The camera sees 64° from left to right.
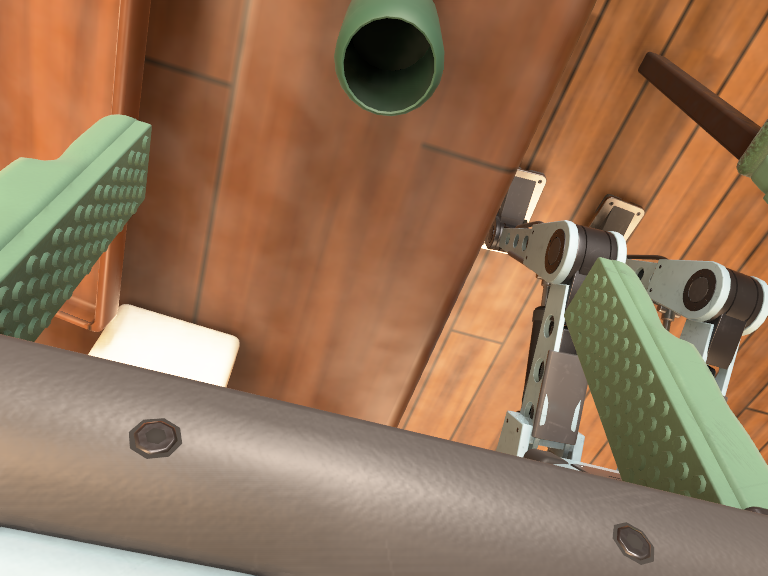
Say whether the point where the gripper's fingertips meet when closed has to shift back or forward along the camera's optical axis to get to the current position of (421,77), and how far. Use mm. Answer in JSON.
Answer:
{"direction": "forward", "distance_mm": 228}

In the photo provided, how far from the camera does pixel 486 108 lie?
43.5cm

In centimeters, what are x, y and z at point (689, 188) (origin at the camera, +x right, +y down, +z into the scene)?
(64.0, -20.9, 128.4)

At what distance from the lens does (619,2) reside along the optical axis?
1086 mm

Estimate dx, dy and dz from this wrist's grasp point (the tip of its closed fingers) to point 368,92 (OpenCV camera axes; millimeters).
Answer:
(-7, -103, 217)

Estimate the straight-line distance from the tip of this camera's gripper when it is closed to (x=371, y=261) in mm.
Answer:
359

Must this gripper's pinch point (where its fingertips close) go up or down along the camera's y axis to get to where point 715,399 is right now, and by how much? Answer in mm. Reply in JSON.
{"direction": "down", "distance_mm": 36}

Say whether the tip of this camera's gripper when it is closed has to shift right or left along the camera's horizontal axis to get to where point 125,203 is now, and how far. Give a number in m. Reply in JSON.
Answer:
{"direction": "left", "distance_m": 0.055}

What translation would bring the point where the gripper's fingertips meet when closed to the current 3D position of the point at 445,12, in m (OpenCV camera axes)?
(0.042, -0.165, 0.248)

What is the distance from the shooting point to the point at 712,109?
88.4 cm

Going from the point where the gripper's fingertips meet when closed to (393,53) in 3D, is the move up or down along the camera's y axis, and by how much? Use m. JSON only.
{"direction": "up", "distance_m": 0.143}

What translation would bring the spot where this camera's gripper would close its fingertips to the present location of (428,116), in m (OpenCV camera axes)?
(0.034, -0.108, 0.288)

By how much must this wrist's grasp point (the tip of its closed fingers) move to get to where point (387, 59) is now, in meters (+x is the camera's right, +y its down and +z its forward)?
(0.004, -0.140, 0.263)

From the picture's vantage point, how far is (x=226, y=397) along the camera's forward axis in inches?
2.53

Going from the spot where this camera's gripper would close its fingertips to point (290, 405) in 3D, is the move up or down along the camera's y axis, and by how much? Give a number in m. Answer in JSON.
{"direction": "down", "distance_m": 0.028}

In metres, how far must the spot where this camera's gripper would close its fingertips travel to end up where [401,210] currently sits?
0.34

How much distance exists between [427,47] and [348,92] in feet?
0.35

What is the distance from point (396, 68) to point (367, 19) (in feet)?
0.36

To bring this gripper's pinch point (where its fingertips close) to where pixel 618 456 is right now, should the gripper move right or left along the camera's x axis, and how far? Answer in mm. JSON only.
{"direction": "right", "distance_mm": 49}

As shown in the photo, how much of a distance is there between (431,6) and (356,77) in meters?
0.06
